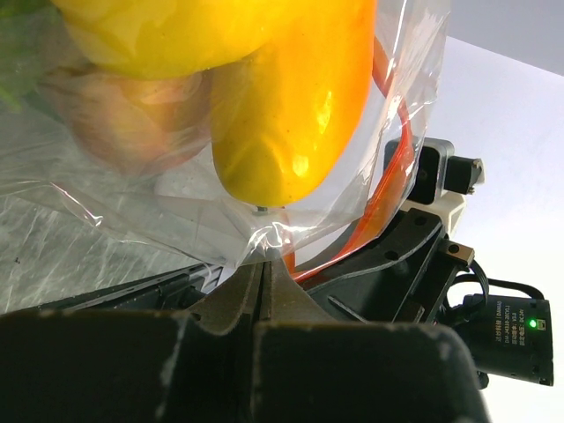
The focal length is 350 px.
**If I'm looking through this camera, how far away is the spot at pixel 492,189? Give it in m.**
0.823 metres.

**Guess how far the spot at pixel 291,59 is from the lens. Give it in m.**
0.094 metres.

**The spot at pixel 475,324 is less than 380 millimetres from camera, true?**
Yes.

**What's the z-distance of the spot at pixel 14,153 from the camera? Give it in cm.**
16.2 centimetres.

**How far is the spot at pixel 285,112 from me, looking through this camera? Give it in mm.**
100 millimetres.

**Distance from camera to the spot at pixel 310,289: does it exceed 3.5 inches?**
Yes.

